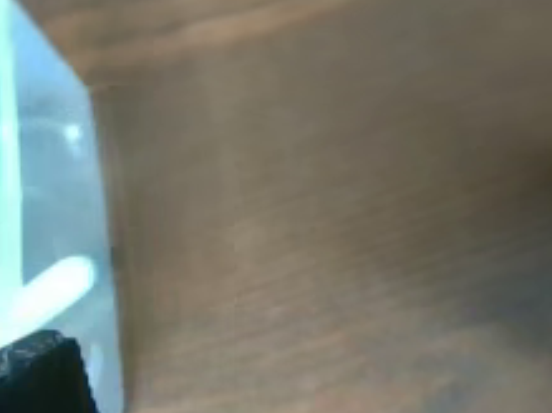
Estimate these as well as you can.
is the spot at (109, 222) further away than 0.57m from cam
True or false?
false
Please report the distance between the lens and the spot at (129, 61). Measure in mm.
411mm
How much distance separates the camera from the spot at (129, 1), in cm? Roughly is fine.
43cm
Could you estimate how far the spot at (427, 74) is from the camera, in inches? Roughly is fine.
14in
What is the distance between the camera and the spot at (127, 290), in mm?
362mm
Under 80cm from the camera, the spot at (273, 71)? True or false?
true
